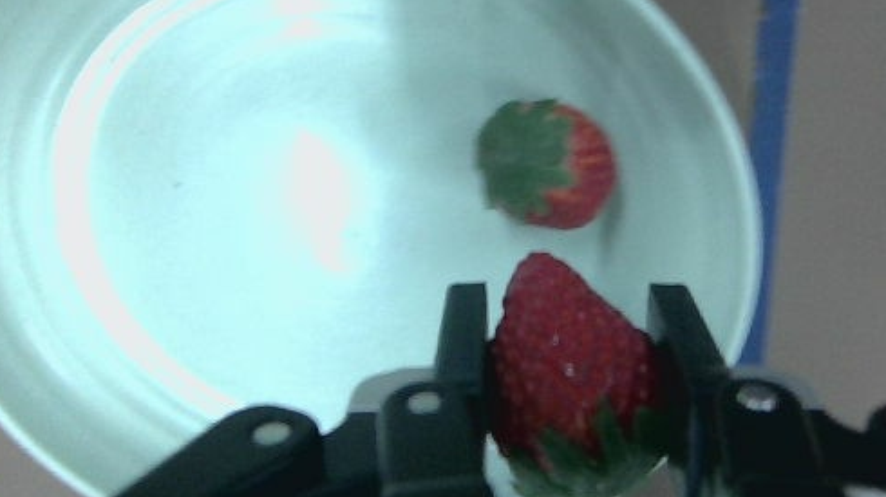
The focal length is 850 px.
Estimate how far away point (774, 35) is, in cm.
20.9
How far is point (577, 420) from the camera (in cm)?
12.8
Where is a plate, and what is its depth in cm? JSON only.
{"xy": [203, 109], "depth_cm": 20.3}
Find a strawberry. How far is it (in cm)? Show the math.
Location: (545, 154)
Edges: (478, 164), (613, 164)
Size in the image = 613 - 478 = 135 px
Physical size ~ 3.1 cm
Depth = focal length * physical size / size in the image = 850 * 3.1 / 135 = 19.5 cm
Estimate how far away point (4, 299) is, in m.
0.210
